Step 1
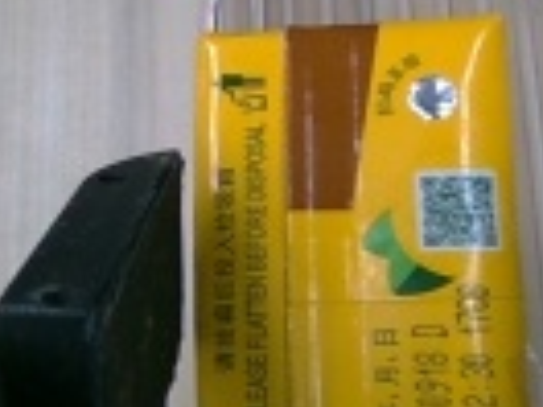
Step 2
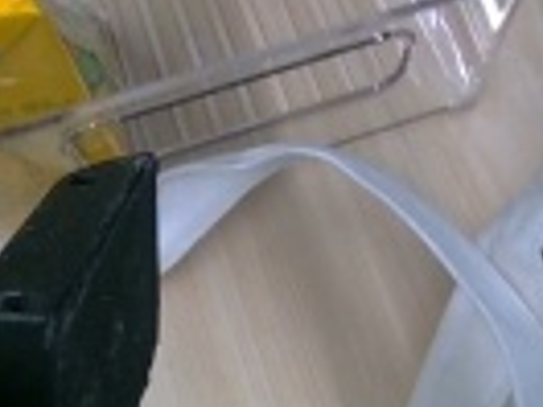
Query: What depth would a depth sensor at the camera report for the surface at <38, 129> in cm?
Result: About 18.8 cm from the camera.
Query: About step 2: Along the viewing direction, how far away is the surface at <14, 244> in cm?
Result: It's about 8.1 cm away.
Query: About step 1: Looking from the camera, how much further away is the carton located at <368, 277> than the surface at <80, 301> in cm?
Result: Looks like 3.3 cm.
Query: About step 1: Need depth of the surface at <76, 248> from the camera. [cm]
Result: The surface at <76, 248> sits about 7.9 cm away.
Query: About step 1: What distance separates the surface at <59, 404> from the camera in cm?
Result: Maybe 7.1 cm.
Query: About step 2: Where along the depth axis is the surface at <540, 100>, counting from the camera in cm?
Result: Estimated at 26.5 cm.
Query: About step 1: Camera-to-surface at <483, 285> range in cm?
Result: 10.2 cm.
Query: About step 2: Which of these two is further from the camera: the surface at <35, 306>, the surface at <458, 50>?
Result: The surface at <458, 50> is the more distant one.
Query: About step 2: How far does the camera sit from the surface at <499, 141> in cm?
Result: Roughly 26.2 cm.
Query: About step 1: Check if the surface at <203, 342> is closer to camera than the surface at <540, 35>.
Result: Yes
